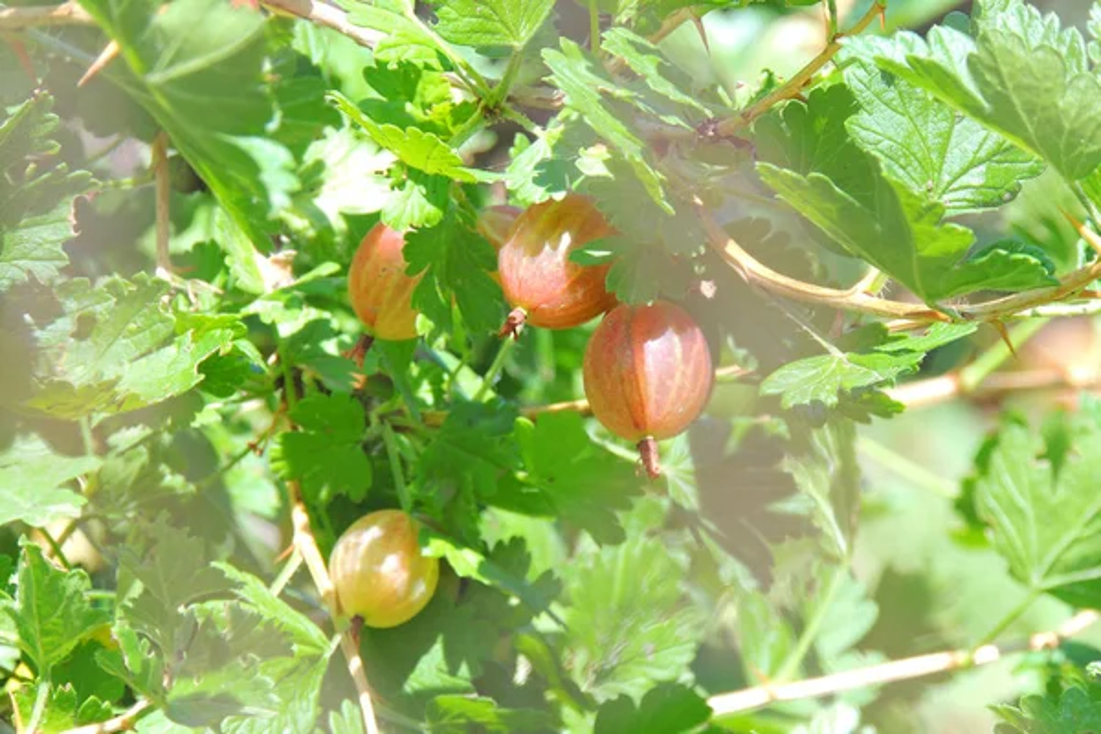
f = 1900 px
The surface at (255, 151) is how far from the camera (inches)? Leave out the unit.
8.5

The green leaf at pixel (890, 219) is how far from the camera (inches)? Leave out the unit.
9.4

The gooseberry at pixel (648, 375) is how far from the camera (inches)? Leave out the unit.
10.3

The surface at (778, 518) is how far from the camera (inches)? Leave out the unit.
12.2

